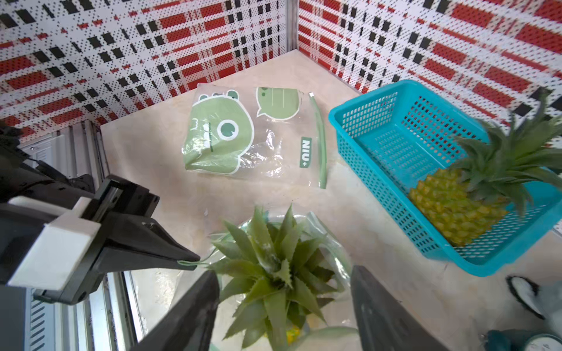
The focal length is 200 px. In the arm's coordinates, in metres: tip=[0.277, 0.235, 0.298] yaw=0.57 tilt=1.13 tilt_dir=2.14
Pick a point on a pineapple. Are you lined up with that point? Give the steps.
Pineapple: pixel (463, 198)
Going straight down, the gripper lands at: (282, 321)
Gap right in the image ≈ 0.252 m
Gap up in the image ≈ 0.127 m
Image right, in the arm's axes = (cos(yaw), sin(yaw)) = (cos(0.57), sin(0.57)) = (0.842, 0.540)
Image up, in the arm's axes = (-sin(yaw), cos(yaw)) = (-0.540, 0.842)
Move = gap right × image right + gap up × image up = 0.252 × (0.842, 0.540) + 0.127 × (-0.540, 0.842) = (0.144, 0.243) m
Target = tip + move = (0.277, 0.235) + (0.144, 0.243) = (0.421, 0.478) m
Length of the move = √(0.144² + 0.243²) = 0.282 m
Lined up (within 0.02 m)? 0.282 ≥ 0.02, so no
